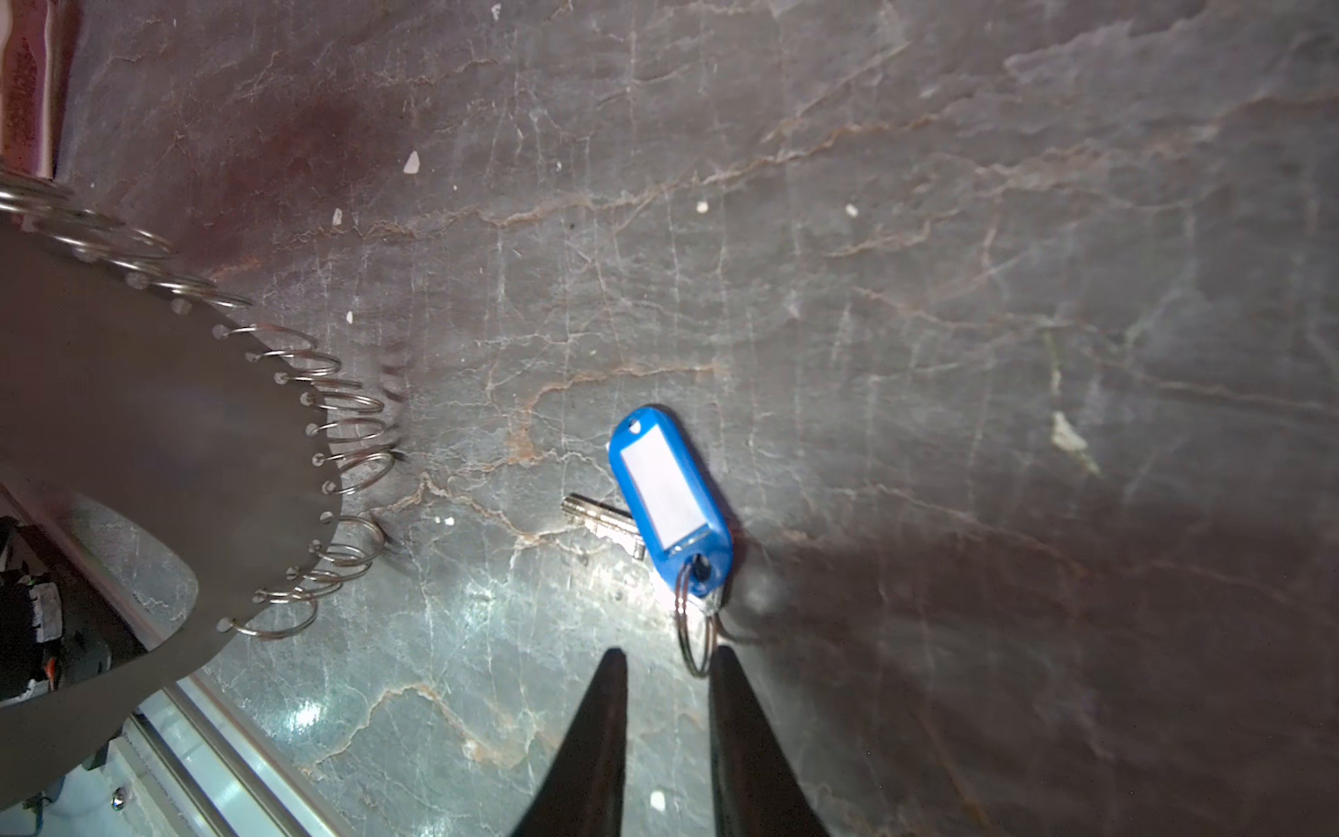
Input: How wide is the key tag, for grasping purposes? Reply in plain English.
Output: It measures about 0.022 m.
Input: I'd like the distance from the camera to the silver key seen at 607,521. Reply in plain English.
Output: Roughly 0.135 m.
Input: How far would I have to move to get from the key tag seen at 662,483 to the silver key seen at 607,521 in a straight line? Reply in plain English.
Output: Estimated: 0.024 m.
